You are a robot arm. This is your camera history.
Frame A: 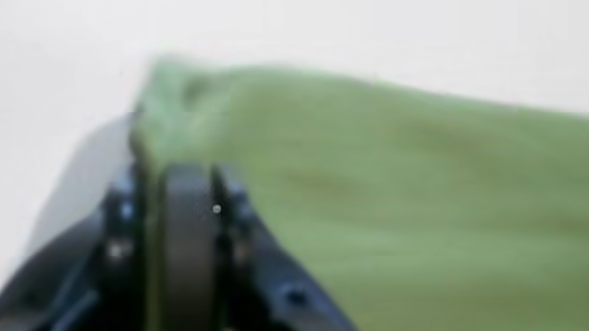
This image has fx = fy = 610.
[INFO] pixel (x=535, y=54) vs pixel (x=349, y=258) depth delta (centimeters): 7
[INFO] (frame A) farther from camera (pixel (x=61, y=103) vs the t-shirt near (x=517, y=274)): t-shirt near (x=517, y=274)
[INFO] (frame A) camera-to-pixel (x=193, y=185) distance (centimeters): 11
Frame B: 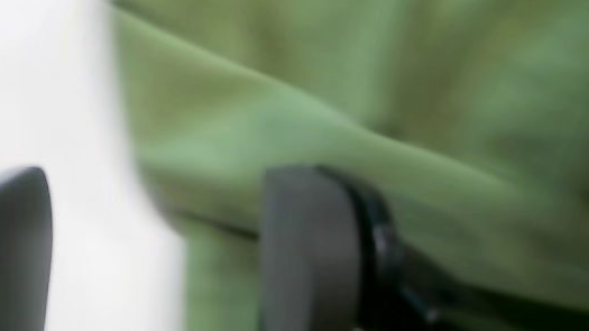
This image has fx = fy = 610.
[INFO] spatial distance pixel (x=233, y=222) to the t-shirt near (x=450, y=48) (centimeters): 9
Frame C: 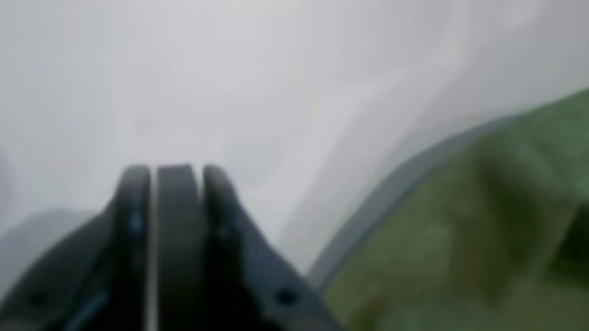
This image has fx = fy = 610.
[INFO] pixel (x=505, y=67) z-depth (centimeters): 18
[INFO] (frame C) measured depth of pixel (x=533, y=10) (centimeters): 19
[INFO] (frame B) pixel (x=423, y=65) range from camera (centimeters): 20
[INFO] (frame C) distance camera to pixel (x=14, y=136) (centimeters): 14
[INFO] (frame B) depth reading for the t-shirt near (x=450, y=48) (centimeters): 20
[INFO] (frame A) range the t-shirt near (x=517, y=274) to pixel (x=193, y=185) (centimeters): 13
